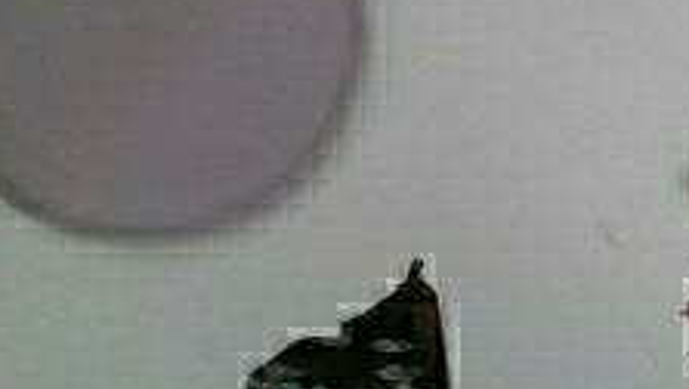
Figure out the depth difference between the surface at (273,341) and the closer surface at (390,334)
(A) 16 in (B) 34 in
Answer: (A)
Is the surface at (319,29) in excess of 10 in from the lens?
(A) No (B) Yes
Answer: (B)
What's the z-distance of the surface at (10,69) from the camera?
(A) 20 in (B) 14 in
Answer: (A)
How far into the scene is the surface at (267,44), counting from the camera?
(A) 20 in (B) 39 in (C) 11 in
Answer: (A)
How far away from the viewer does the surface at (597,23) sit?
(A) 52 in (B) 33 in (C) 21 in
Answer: (C)
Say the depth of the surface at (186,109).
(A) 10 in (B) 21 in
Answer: (B)
